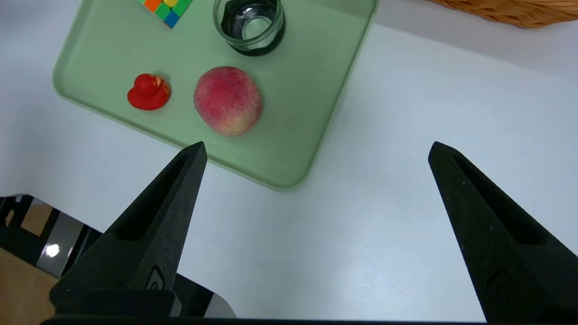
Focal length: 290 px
Q: I need the depth offset of pixel x=114, y=203 relative to pixel x=225, y=123, please. [mm] Roughly is fine.
A: 73 millimeters
Q: Out of pixel x=428, y=206 and pixel x=187, y=142, which one is the farther away?
A: pixel x=187, y=142
Q: What's the z-distance of pixel x=282, y=53 from the camera? [mm] Roughly is fine.
A: 359 millimeters
Q: Which one is closer up, pixel x=76, y=123 or pixel x=411, y=37?
A: pixel x=411, y=37
Q: How far is pixel x=114, y=203 located from pixel x=411, y=37? [mm] Roughly is fine.
A: 420 millimeters
